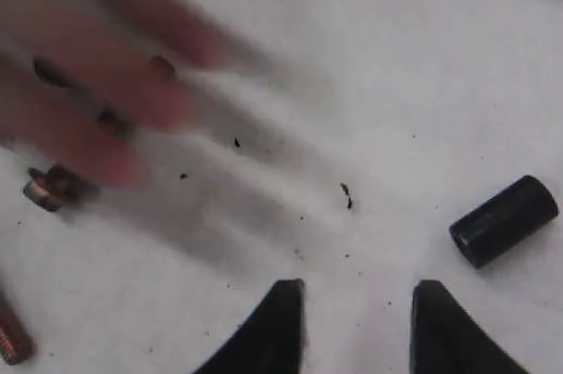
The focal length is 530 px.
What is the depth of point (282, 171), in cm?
19.8
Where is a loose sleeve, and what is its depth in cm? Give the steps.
Pixel: (503, 220)
Edge pixels: (460, 250), (549, 190)
Span in pixels = sqrt((549 - 460)^2 + (250 - 190)^2) = 107 px
Real span ≈ 3.5 cm
Distance from the camera = focal length * real span / span in pixels = 530 * 3.5 / 107 = 17.3 cm
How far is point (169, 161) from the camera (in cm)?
20.4
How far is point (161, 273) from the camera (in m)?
0.20
